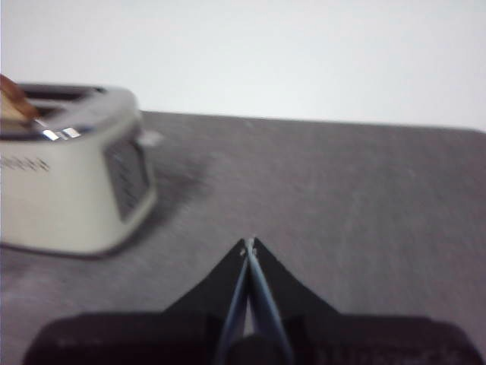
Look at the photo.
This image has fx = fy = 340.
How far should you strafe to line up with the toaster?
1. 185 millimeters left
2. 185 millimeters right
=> 1
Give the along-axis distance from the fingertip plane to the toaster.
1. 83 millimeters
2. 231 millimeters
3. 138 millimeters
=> 2
